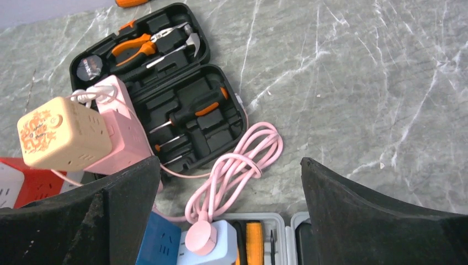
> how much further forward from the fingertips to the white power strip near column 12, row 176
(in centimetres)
Approx. 5.1 centimetres.
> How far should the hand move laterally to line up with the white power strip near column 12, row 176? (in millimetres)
About 250 millimetres left.
